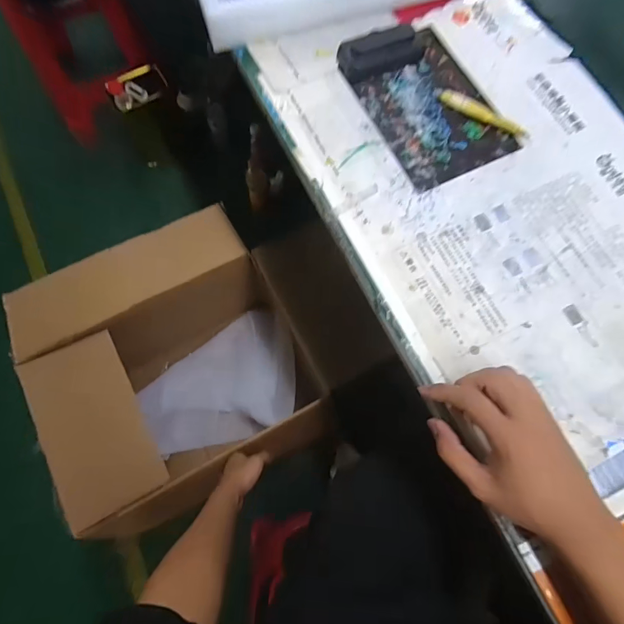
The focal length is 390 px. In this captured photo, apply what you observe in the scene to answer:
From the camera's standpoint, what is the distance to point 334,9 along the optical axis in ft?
1.68

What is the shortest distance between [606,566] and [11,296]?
3.429 feet

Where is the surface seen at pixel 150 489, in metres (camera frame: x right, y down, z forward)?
(-0.320, 0.352, 0.766)

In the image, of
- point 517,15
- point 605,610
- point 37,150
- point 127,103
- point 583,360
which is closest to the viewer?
point 605,610

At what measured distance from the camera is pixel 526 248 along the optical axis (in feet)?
1.39

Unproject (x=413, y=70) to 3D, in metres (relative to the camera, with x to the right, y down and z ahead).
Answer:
(0.129, -0.310, 0.494)

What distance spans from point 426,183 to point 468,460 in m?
0.30

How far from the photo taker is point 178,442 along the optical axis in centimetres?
103.4

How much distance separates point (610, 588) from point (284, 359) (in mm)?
795

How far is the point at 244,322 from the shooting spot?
1132 mm

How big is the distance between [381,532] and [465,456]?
196 mm

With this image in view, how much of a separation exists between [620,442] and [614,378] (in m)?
0.06

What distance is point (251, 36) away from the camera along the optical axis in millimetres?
501

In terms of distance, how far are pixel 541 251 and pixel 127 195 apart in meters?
1.38

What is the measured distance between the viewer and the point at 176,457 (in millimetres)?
1026

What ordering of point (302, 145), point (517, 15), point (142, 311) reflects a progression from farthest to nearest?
point (142, 311) > point (517, 15) > point (302, 145)

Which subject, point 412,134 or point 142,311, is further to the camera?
point 142,311

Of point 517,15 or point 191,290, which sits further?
point 191,290

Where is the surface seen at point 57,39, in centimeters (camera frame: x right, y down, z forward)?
(-77.3, -82.8, 117.2)

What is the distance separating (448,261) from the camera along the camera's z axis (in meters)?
0.42

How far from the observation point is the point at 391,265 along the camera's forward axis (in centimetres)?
42.0

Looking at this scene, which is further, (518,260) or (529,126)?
(529,126)

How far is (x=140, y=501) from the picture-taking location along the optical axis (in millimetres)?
755
